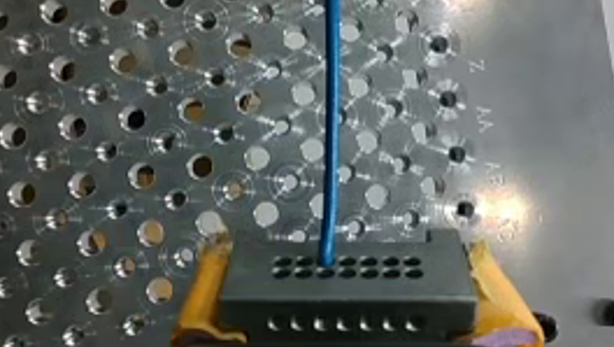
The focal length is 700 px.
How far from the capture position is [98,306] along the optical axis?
9.58 inches

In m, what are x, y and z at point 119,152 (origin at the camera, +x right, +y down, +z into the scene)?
(-0.064, -0.007, 0.244)

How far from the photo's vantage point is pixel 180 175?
0.244m

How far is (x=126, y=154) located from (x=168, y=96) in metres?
0.025

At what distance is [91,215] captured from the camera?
24.3 centimetres

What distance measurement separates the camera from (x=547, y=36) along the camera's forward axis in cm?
25.2

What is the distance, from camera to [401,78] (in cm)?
24.9

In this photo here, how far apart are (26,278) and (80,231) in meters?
0.023

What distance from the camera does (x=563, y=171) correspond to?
0.250 metres

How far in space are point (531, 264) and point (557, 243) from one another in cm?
1.2

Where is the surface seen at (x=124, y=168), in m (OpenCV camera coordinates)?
(-0.063, -0.002, 0.244)

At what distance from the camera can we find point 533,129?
250mm

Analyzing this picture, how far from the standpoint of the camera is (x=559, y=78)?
251 mm

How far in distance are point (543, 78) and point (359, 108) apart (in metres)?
0.068
